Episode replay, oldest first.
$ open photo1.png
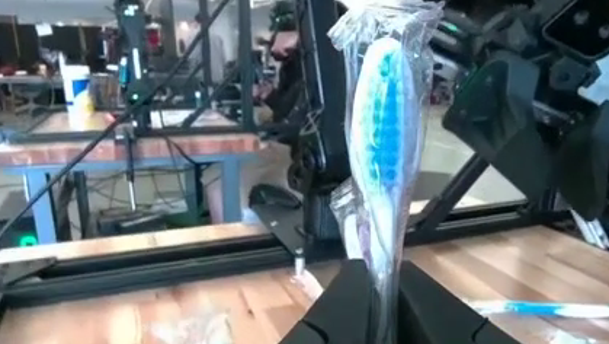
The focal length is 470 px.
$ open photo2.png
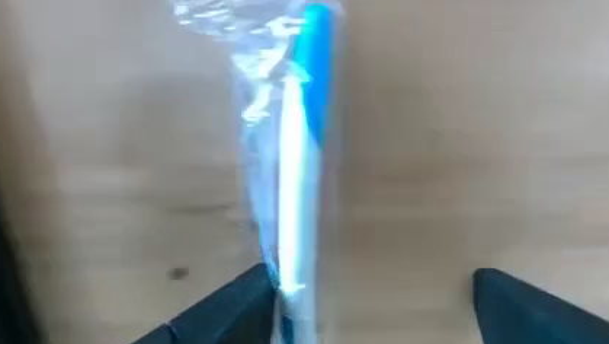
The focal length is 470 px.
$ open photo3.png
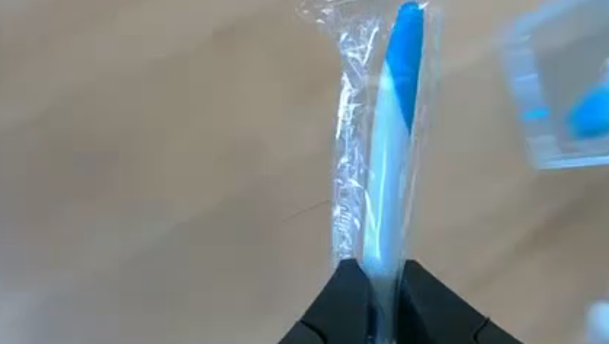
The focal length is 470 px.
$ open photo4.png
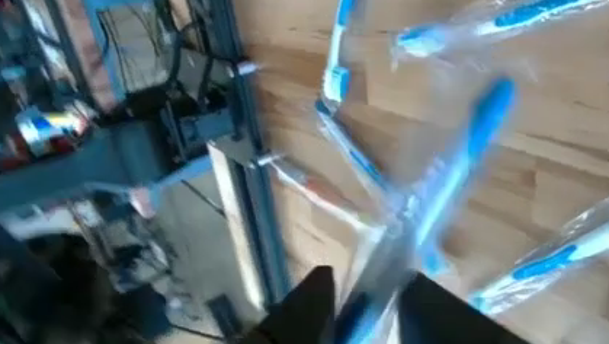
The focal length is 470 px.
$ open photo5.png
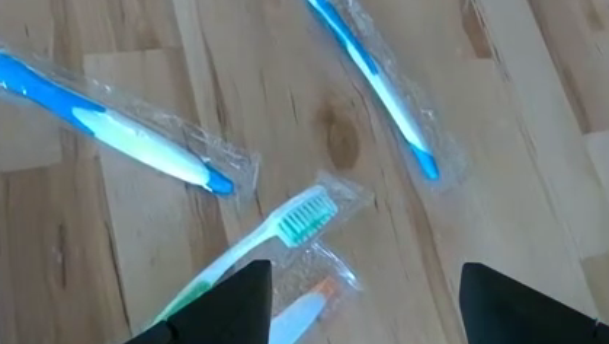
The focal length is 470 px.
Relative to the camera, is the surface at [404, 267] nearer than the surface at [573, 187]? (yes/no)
Yes.
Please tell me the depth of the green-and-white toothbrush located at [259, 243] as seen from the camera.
203 mm.
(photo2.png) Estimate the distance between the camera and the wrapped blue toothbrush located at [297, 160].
88 mm.
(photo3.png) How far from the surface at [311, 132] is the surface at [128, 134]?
53 mm.
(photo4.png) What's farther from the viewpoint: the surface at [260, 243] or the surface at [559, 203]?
The surface at [260, 243].
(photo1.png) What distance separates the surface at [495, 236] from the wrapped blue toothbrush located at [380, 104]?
642 mm.
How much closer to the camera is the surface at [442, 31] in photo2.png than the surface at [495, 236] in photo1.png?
585 mm.
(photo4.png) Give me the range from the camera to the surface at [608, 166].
229 mm.
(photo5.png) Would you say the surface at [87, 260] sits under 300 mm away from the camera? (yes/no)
Yes.
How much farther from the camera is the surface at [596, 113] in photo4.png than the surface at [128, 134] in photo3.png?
90 mm.
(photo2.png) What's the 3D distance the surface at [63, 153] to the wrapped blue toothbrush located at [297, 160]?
48 mm.
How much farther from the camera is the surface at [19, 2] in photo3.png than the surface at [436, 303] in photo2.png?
26 mm.
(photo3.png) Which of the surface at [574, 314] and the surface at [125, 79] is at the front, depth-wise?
The surface at [125, 79].
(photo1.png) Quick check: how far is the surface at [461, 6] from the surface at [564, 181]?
173 mm.
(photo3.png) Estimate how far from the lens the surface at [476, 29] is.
167 mm.
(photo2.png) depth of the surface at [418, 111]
93 mm.
